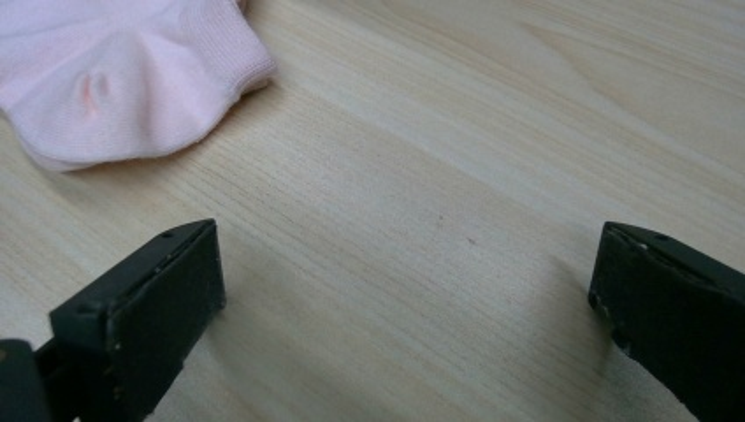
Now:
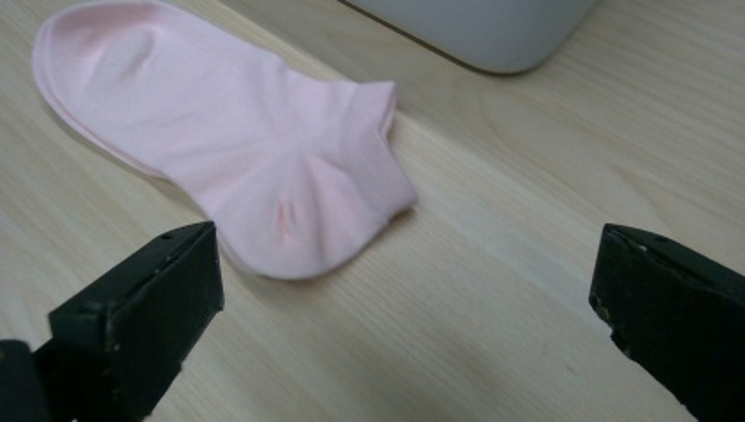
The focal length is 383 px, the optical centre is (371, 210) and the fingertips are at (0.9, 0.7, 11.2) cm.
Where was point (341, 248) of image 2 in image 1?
[180, 131]
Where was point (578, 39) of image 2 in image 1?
out of view
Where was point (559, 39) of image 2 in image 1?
out of view
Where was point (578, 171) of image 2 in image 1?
[480, 31]
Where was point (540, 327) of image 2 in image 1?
[435, 199]
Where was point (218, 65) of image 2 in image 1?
out of view
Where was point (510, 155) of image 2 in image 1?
[399, 21]
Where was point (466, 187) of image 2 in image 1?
[344, 57]
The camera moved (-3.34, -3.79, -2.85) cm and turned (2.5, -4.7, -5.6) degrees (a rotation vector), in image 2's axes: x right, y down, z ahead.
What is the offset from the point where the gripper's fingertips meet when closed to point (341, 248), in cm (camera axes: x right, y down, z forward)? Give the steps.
In image 1: (180, 131)
Lens distortion: small
Without the rotation = (180, 131) rotated by (-2.5, 4.7, 5.6) degrees = (227, 135)
Shift in x = 227 - 341 = -114 px
Pixels from centre = 227 - 371 = -144 px
Depth = (focal length × move right - pixels from centre × move ahead) / shift = (383 × (-3.34) - (-144) × (-2.85)) / (-114) = (-1279.22 - 410.4) / (-114) = -1689.62 / (-114) = 14.8 cm
Right of the camera = (x - centre x) × depth / focal length = (341 - 371) × 14.8 / 383 = -1.2 cm
Down from the camera = (y - centre y) × depth / focal length = (248 - 210) × 14.8 / 383 = 1.5 cm
Offset = (right, down, depth) - fingertips = (-1.2, 1.5, 14.8) - (0.9, 0.7, 11.2) = (-2.1, 0.8, 3.6) cm
Would the fingertips close on that exact spot? no
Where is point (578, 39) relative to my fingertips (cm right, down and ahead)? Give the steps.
In image 1: out of view, so can't triangulate
Depth by eye ≈ 20.2 cm
Right of the camera = (x - centre x) × depth / focal length = (578 - 371) × 20.2 / 383 = 10.9 cm
Down from the camera = (y - centre y) × depth / focal length = (39 - 210) × 20.2 / 383 = -9.0 cm
Offset = (right, down, depth) - fingertips = (10.9, -9.0, 20.2) - (0.9, 0.7, 11.2) = (10.0, -9.7, 9.0) cm
Would the fingertips close on that exact spot? no
